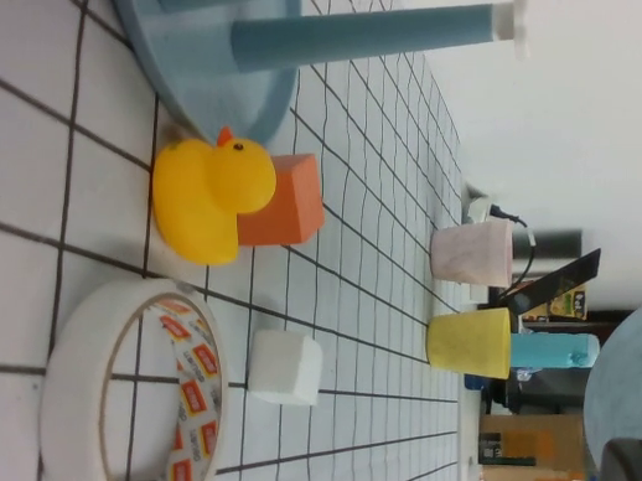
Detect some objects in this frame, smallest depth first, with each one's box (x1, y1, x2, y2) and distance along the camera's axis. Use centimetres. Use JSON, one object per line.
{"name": "yellow rubber duck", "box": [152, 128, 276, 264], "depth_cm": 29.6}
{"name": "blue plastic stand", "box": [115, 0, 301, 144], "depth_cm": 31.8}
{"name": "orange cube", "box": [238, 155, 325, 245], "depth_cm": 35.4}
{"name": "white cube", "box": [248, 330, 322, 405], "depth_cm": 37.9}
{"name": "yellow cup", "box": [426, 309, 511, 379], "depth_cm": 79.5}
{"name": "pink cup", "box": [430, 219, 513, 288], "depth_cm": 82.6}
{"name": "light blue bottle", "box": [511, 332, 600, 369], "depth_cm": 138.4}

